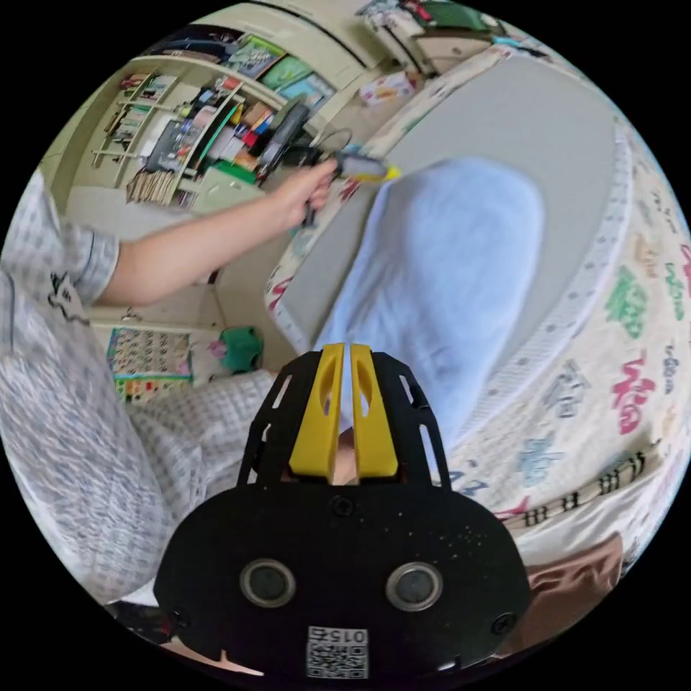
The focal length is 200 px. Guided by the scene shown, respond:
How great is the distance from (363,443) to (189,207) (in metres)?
2.374

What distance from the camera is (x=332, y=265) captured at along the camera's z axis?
384 mm

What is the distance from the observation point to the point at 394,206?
29.3 centimetres

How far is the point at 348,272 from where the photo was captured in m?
0.365

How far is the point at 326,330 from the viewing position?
15.28 inches

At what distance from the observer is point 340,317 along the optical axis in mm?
373

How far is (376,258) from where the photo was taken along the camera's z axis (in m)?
0.329

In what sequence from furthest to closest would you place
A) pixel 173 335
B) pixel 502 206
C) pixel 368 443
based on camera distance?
1. pixel 173 335
2. pixel 502 206
3. pixel 368 443

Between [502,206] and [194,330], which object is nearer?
[502,206]

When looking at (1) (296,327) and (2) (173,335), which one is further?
(2) (173,335)

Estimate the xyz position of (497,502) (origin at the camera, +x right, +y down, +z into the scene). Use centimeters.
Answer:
(23.7, 23.6, 20.9)

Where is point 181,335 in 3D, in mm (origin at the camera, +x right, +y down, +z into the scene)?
(-1582, -160, 1548)

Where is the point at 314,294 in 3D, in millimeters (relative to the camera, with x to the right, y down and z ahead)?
(-68, -123, 411)

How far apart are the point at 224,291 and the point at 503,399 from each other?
2.806 metres

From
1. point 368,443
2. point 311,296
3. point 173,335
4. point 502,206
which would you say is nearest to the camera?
point 368,443

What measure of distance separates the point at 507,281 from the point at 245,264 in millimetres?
2303

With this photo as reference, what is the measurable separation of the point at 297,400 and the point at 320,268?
378 millimetres

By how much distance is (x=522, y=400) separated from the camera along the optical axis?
20.7cm

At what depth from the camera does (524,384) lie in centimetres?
20.6

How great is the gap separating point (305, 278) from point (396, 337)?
24.9 centimetres

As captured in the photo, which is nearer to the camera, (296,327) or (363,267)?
(363,267)

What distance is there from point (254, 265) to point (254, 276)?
0.117 m

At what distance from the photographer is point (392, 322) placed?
1.030 ft
